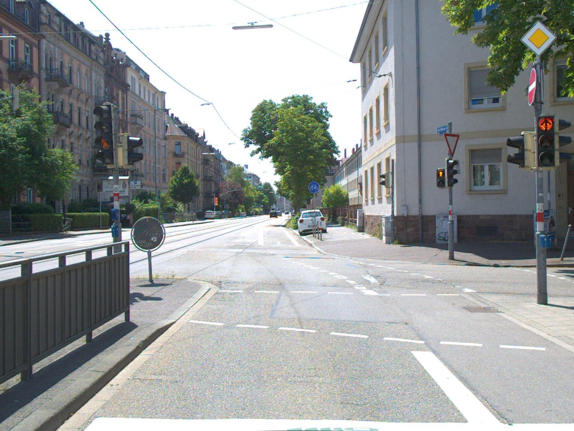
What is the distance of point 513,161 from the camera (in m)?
9.88

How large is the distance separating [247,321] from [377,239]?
738 inches

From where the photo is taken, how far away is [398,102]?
23.1 meters

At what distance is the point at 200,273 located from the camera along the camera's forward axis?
1381cm

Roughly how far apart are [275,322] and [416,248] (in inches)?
552

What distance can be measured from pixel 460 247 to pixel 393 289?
32.2 ft

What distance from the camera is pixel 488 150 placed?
22.1 meters

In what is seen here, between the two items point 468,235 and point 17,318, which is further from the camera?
point 468,235

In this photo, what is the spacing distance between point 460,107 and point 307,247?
27.8 ft

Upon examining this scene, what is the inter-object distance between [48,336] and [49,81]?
51250 mm

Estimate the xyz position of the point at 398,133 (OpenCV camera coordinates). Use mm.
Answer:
(4479, -3158, 23142)

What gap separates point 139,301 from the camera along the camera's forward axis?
9.48 metres

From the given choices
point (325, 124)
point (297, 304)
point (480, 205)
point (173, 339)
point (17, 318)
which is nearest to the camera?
point (17, 318)

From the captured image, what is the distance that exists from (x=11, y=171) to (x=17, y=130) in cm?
295

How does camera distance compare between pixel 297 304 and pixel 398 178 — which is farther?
pixel 398 178

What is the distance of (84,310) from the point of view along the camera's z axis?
239 inches

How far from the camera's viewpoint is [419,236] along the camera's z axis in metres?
22.7

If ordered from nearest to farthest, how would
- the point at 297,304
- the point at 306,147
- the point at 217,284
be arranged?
the point at 297,304
the point at 217,284
the point at 306,147

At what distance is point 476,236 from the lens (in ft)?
72.7

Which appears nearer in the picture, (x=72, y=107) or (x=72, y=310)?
(x=72, y=310)

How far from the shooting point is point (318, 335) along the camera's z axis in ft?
23.8

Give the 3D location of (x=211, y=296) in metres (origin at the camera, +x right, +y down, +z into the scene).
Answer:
(-1.36, 1.38, 10.43)

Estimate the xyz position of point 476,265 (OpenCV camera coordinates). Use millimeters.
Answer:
(5492, 1365, 16600)
